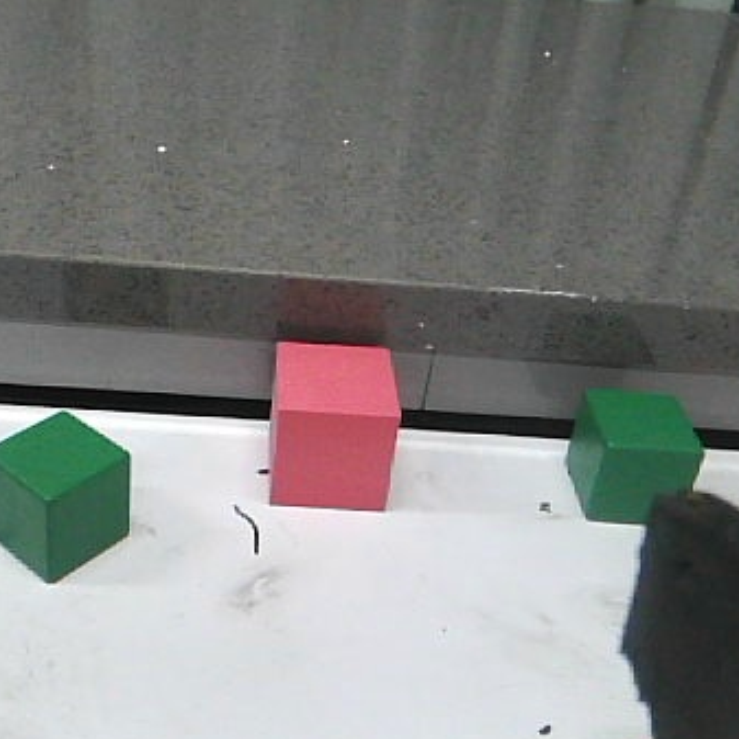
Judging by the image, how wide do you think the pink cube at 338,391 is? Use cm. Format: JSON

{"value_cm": 5.9}

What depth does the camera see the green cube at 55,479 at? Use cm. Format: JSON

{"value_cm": 46.7}

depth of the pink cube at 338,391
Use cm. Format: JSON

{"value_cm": 52.1}

